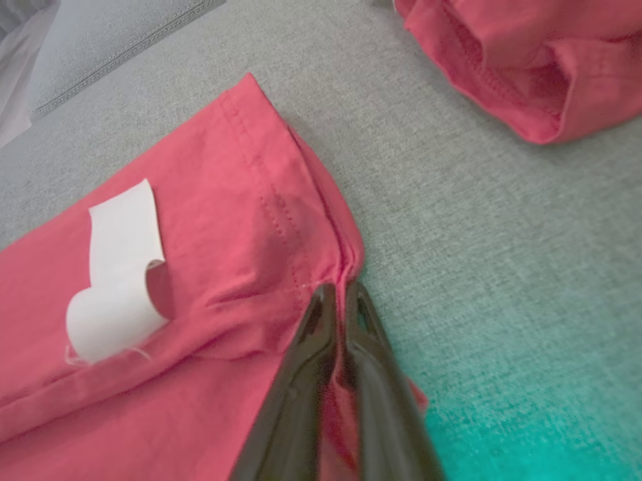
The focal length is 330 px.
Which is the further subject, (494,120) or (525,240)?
(494,120)

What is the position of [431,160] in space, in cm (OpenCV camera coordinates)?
(3.8, -2.7, 11.3)

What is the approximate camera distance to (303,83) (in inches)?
6.19

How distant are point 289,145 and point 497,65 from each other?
0.07 meters

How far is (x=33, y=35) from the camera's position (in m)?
2.37

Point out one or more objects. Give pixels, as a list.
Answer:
- garment [209, 220]

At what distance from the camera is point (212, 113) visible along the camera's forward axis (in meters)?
0.14

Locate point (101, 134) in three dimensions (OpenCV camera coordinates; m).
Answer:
(-0.128, -0.062, 0.200)

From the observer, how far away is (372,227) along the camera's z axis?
0.11 meters

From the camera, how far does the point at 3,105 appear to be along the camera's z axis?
175.2cm

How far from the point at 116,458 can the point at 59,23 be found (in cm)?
66.0

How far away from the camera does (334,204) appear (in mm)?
111

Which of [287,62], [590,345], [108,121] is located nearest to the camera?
[590,345]

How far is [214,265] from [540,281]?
9.6 cm

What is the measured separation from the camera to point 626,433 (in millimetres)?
66

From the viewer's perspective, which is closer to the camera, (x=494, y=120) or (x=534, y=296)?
(x=534, y=296)

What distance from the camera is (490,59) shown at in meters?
0.10
